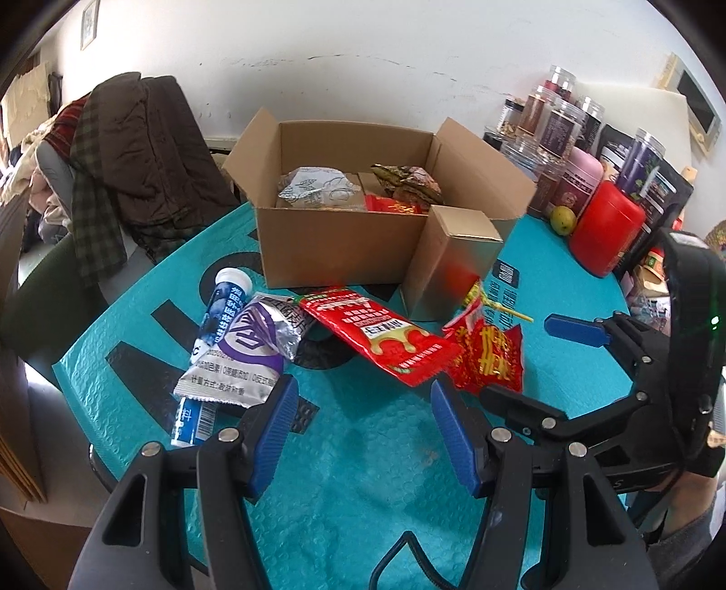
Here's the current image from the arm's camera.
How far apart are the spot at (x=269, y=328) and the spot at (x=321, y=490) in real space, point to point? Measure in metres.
0.115 m.
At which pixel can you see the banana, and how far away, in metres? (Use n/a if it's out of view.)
n/a
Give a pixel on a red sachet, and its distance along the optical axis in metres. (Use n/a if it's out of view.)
(x=386, y=336), 0.173 m
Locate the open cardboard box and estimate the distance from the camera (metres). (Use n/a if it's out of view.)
(x=335, y=245), 0.211 m
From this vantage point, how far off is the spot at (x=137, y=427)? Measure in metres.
0.139 m.
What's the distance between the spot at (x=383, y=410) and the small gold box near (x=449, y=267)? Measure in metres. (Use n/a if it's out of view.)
0.112 m.
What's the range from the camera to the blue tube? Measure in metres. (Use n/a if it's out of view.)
0.184 m.
